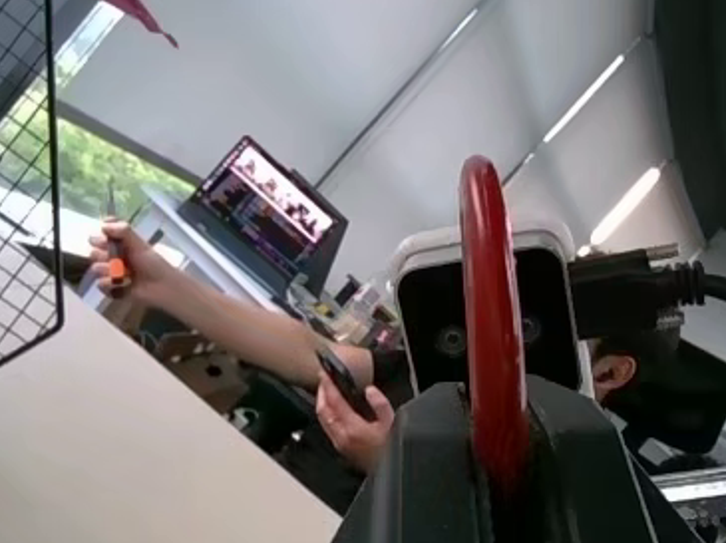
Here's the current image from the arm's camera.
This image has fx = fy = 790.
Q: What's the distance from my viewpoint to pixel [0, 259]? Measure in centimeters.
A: The depth is 58.6 cm.
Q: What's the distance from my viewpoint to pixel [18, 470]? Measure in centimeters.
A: The depth is 38.3 cm.
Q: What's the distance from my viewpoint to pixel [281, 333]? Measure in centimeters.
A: The depth is 108.6 cm.
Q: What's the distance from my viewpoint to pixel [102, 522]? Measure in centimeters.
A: The depth is 39.2 cm.
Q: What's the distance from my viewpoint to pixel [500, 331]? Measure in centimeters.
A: The depth is 7.3 cm.
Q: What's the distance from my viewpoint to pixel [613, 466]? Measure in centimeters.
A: The depth is 6.9 cm.
